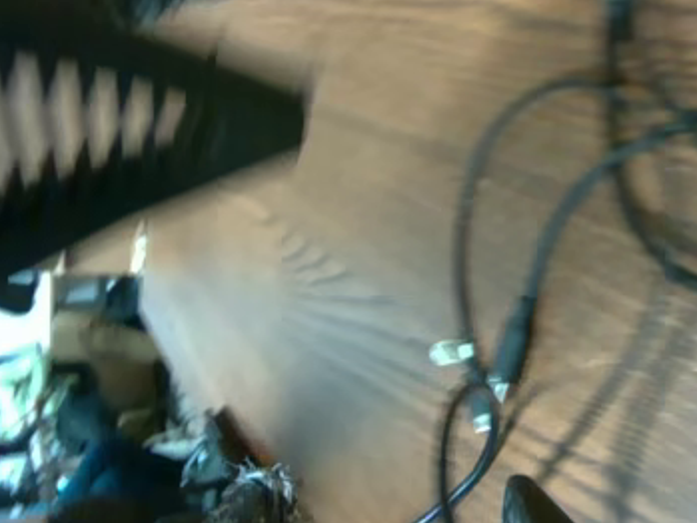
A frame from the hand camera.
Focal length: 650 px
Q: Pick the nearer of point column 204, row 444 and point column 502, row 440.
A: Point column 502, row 440.
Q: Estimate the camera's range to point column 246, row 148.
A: 11.1 centimeters.
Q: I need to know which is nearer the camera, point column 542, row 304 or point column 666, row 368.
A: Point column 666, row 368.
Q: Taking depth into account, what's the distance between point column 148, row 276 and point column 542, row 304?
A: 75.6 centimeters.
